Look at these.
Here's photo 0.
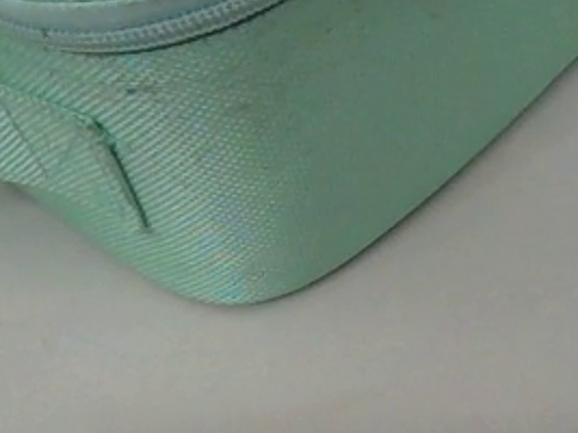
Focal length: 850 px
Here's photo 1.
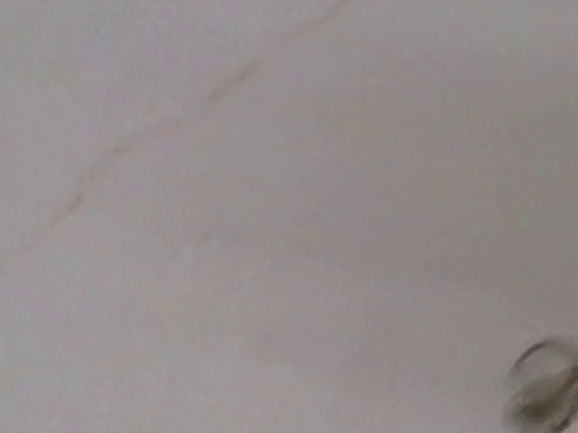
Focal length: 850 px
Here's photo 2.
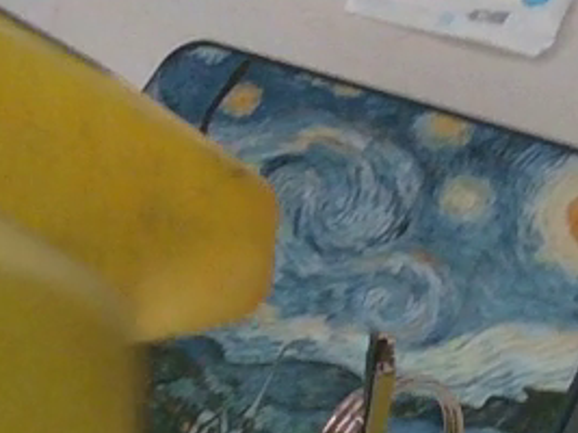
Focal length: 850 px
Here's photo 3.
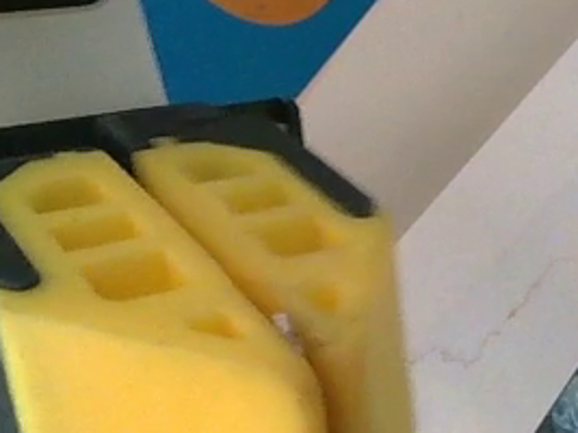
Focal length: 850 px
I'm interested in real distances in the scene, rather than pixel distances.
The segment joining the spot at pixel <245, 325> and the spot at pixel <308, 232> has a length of 2.5 cm.
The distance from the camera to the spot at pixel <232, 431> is 8.6 cm.
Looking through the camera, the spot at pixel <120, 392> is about 8.8 cm away.
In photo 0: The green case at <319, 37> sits 16.9 cm from the camera.
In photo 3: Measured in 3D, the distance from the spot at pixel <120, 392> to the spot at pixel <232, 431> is 1.3 cm.
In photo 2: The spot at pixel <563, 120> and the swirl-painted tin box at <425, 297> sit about 13.4 cm from each other.
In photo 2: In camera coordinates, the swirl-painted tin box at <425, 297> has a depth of 22.0 cm.
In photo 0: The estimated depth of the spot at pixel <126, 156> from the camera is 18.1 cm.
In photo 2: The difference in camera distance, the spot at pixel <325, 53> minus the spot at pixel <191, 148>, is 28.8 cm.
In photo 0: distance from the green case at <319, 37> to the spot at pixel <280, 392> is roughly 7.7 cm
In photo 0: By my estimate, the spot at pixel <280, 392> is 19.0 cm from the camera.
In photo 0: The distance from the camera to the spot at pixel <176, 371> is 20.1 cm.
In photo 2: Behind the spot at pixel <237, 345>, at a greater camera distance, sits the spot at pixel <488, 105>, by 10.2 cm.
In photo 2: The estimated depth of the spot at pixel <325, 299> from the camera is 23.0 cm.
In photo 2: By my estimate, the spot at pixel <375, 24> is 37.7 cm from the camera.
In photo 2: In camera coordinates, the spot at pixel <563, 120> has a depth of 31.9 cm.
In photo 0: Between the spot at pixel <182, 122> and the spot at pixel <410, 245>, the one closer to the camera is the spot at pixel <182, 122>.
